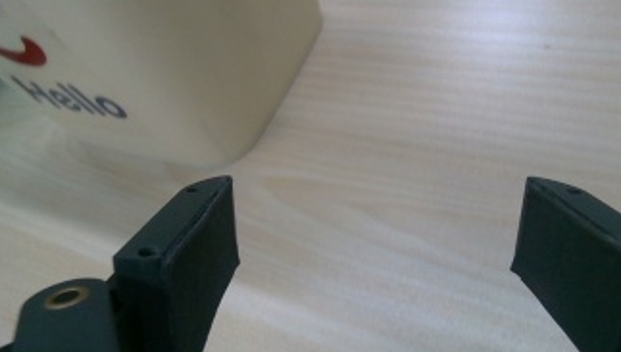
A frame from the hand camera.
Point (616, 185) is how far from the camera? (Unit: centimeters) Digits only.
16.3

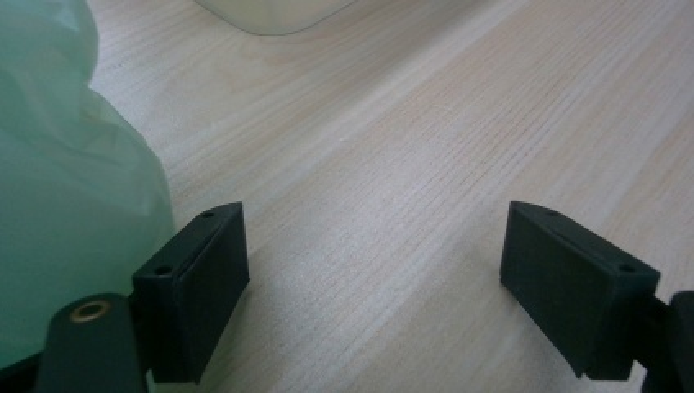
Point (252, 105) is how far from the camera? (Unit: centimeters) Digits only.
14.3

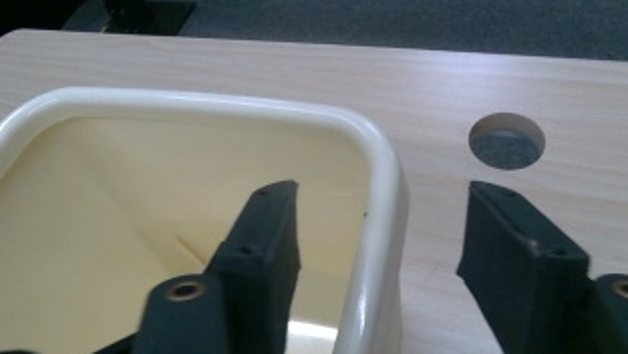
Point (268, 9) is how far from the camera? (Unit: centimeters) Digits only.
151.0

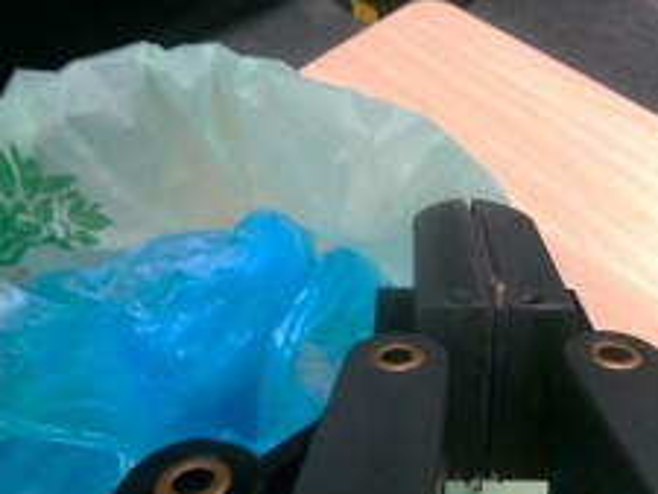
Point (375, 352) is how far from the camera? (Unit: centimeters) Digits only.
7.0

